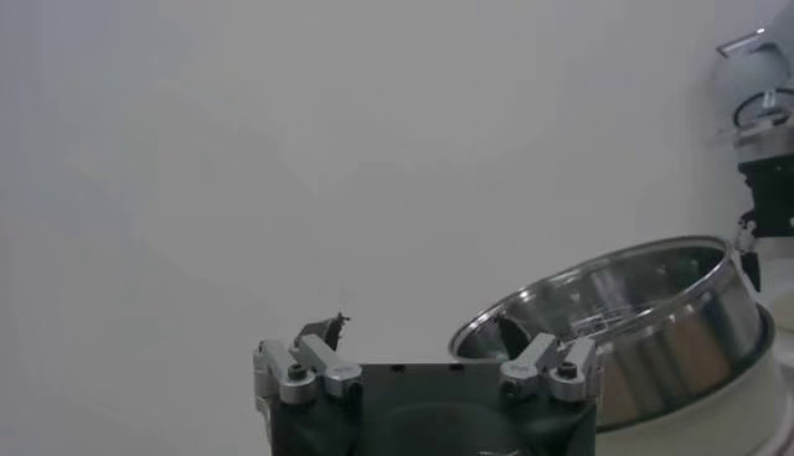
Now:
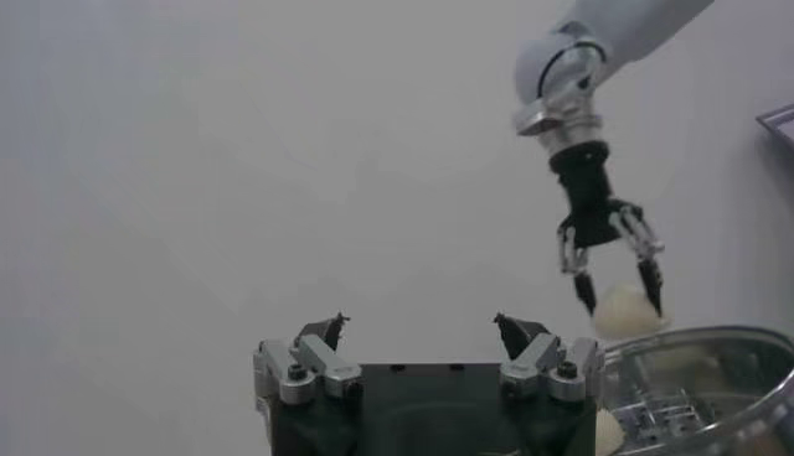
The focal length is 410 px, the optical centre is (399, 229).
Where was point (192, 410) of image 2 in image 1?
[177, 355]
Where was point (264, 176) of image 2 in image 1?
[228, 120]
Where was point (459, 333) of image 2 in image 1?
[432, 267]
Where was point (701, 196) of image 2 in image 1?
[660, 127]
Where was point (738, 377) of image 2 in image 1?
[681, 283]
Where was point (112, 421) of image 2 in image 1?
[97, 370]
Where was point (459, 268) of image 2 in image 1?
[430, 205]
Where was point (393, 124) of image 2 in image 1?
[358, 62]
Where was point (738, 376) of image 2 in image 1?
[681, 282]
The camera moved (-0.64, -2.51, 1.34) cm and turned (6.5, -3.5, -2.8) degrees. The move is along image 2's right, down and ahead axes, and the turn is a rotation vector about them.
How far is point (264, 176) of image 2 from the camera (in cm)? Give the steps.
Same point in image 1: (228, 120)
Lens distortion: small
Corrected for the turn = (228, 120) rotated by (-6.5, 3.5, 2.8) degrees = (264, 163)
Shift in y = 163 - 176 = -13 px
Pixels from centre = 163 - 229 = -66 px
Depth = (focal length * move down - pixels from centre * move ahead) / shift = (410 * (-2.51) - (-66) * 1.34) / (-13) = (-1029.1 - (-88.44)) / (-13) = -940.66 / (-13) = 72.4 cm
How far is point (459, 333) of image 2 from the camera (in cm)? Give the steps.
Same point in image 1: (432, 267)
Lens distortion: small
Corrected for the turn = (432, 267) rotated by (-6.5, 3.5, 2.8) degrees = (455, 317)
Shift in y = 317 - 333 = -16 px
Pixels from centre = 317 - 229 = 88 px
Depth = (focal length * move down - pixels from centre * move ahead) / shift = (410 * (-2.51) - 88 * 1.34) / (-16) = (-1029.1 - 117.92) / (-16) = -1147.02 / (-16) = 71.7 cm
